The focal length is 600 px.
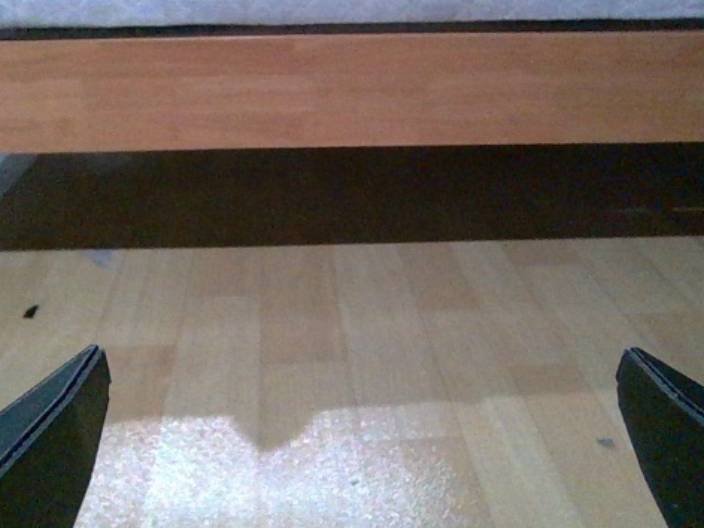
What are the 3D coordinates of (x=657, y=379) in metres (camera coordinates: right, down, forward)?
(0.047, 0.018, 0.095)

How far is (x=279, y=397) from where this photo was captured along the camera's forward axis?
0.836m

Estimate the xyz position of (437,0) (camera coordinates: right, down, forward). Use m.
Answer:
(0.121, -0.374, 0.834)

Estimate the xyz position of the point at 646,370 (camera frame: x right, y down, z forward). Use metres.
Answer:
(0.047, 0.017, 0.098)

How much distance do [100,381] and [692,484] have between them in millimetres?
91

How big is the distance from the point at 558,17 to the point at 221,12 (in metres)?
0.485

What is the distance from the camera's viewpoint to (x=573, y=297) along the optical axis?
3.453ft

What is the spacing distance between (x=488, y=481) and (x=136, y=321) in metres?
0.584

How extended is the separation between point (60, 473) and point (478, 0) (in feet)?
2.910

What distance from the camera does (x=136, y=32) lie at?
81.5cm

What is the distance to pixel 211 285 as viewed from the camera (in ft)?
2.507

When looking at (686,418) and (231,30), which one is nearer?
(686,418)

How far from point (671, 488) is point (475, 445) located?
2.349 feet

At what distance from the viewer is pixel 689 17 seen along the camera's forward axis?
88.3cm

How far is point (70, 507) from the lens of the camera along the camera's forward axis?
87mm

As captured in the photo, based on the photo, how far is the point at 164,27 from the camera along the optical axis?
2.688ft

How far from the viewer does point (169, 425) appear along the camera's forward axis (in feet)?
2.578

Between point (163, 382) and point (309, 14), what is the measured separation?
56.8cm

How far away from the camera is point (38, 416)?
0.079 meters
